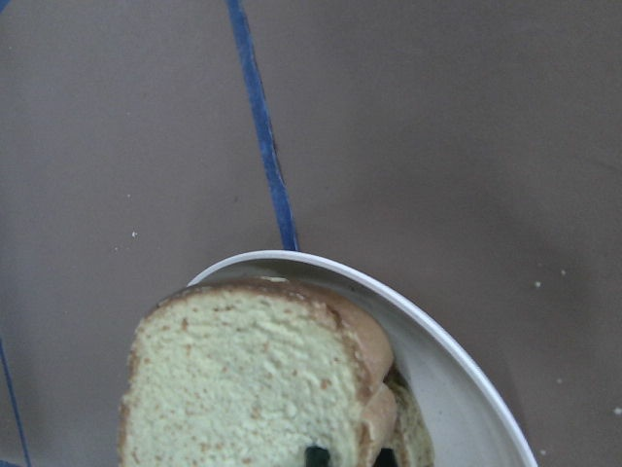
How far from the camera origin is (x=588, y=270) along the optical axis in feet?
0.474

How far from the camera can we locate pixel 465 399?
172mm

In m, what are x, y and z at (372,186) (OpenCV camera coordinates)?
(0.025, -0.019, 0.186)

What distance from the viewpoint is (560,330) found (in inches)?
5.98

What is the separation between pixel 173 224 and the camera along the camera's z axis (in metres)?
0.266

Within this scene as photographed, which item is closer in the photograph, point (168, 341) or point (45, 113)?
point (168, 341)

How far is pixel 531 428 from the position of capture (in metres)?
0.161

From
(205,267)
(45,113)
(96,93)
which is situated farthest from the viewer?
(45,113)

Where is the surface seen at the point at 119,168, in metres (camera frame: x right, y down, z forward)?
(-0.125, -0.041, 0.290)

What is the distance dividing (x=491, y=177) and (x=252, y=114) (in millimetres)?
116

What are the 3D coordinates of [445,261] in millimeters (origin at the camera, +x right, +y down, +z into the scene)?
(51, 11, 172)

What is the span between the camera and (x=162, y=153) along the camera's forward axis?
26.2 centimetres

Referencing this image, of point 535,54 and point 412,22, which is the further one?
point 412,22

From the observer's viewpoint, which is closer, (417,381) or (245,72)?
(417,381)

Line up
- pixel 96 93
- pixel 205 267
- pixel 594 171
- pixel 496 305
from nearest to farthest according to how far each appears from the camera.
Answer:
pixel 594 171, pixel 496 305, pixel 205 267, pixel 96 93

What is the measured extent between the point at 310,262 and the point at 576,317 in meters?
0.106

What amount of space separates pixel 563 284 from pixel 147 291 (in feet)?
0.784

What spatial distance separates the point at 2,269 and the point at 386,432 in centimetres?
43.6

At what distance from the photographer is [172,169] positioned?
0.851ft

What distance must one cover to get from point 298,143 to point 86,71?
182 millimetres

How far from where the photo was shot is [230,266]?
0.779 ft

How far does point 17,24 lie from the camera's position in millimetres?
341

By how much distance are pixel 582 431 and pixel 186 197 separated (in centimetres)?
21.2
